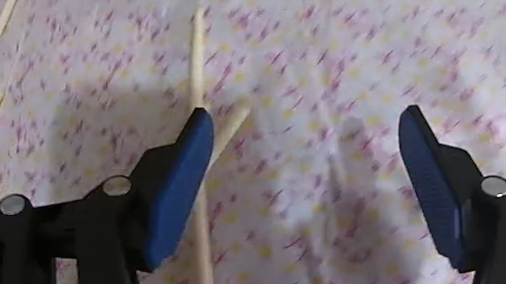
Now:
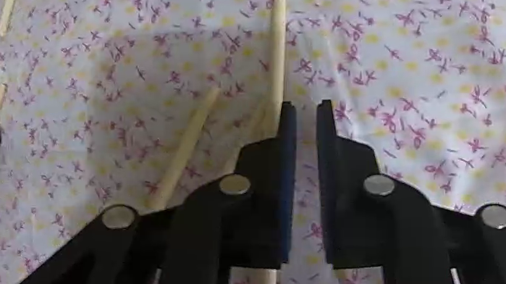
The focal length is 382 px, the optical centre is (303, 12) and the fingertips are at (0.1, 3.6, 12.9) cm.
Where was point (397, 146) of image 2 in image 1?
[373, 168]
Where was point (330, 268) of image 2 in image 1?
[308, 278]
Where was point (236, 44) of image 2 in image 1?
[229, 69]
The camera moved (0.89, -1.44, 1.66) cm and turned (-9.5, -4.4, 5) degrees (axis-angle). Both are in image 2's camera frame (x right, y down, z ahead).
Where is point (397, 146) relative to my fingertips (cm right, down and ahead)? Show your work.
Match in image 1: (373, 168)
Lens distortion: large, but it has little effect on this depth
With the camera's turn undone = (373, 168) rotated by (9.5, 4.4, -5) degrees = (410, 93)
Parallax in y = 93 - 146 = -53 px
Pixels from centre = 93 - 12 = 81 px
Depth = (focal length * move down - pixels from centre * move ahead) / parallax = (382 * (-1.44) - 81 * 1.66) / (-53) = (-550.08 - 134.46) / (-53) = -684.54 / (-53) = 12.9 cm
Right of the camera: about 3.4 cm
Down from the camera: about 4.9 cm
From the fingertips = (right, down, depth) - fingertips = (3.4, 4.9, 12.9) - (0.1, 3.6, 12.9) = (3.3, 1.3, 0.0) cm
Between the fingers? maybe
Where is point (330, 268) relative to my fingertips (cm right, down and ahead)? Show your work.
Match in image 1: (308, 278)
Lens distortion: large, but it has little effect on this depth
With the camera's turn undone = (308, 278) rotated by (9.5, 4.4, -5) degrees = (354, 192)
Parallax in y = 192 - 268 = -76 px
Pixels from centre = 192 - 12 = 180 px
Depth = (focal length * move down - pixels from centre * move ahead) / parallax = (382 * (-1.44) - 180 * 1.66) / (-76) = (-550.08 - 298.8) / (-76) = -848.88 / (-76) = 11.2 cm
Right of the camera: about 1.0 cm
Down from the camera: about 9.1 cm
From the fingertips = (right, down, depth) - fingertips = (1.0, 9.1, 11.2) - (0.1, 3.6, 12.9) = (0.9, 5.5, -1.7) cm
Between the fingers? no
